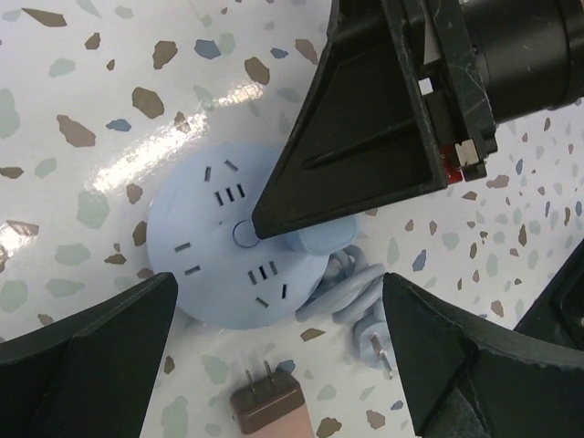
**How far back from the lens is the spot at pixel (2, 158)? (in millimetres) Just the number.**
173

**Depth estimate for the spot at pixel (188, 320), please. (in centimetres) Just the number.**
21.0

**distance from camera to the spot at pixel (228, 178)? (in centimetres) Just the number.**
18.5

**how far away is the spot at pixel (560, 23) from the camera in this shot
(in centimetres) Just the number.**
12.9

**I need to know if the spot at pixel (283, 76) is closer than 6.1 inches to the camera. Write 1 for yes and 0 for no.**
0

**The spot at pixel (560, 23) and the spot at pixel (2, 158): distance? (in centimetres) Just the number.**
24.9

